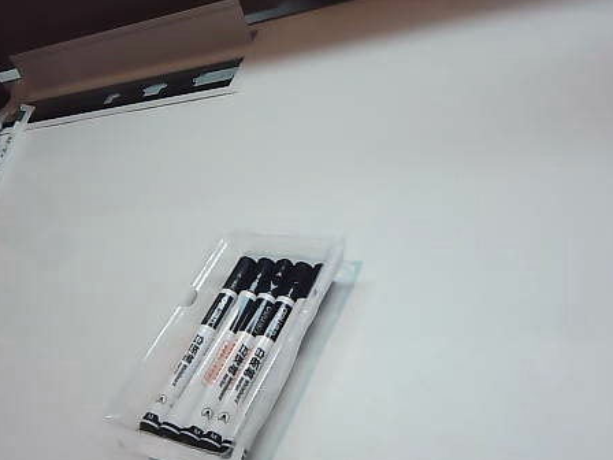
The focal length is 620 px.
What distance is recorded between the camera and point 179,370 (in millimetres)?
398

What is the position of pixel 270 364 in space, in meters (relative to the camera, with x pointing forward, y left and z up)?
(0.377, 0.022, -0.083)

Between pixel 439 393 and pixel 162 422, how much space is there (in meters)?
0.166

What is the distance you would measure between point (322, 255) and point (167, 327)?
0.430 ft

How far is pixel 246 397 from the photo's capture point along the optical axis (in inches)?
14.34

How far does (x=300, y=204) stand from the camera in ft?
1.682

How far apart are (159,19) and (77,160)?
20.8 centimetres

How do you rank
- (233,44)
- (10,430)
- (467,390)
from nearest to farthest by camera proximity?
(467,390)
(10,430)
(233,44)

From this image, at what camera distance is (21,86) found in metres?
0.945

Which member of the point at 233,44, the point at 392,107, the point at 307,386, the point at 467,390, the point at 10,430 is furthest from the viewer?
the point at 233,44

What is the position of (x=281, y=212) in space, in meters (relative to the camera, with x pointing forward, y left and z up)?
(0.514, 0.021, 0.014)

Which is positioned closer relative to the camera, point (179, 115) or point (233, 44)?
point (179, 115)

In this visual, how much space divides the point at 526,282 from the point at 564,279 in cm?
2.1

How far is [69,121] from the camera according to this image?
0.805 metres

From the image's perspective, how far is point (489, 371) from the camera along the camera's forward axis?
0.347 meters

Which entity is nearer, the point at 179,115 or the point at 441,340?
the point at 441,340

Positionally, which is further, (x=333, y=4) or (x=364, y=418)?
(x=333, y=4)

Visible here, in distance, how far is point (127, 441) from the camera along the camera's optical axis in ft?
1.242

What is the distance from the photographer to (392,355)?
1.231 feet

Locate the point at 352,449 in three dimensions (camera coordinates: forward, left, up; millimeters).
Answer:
(338, -25, -121)

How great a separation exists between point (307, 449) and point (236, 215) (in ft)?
0.778

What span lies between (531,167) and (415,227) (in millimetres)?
93

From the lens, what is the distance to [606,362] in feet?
1.079
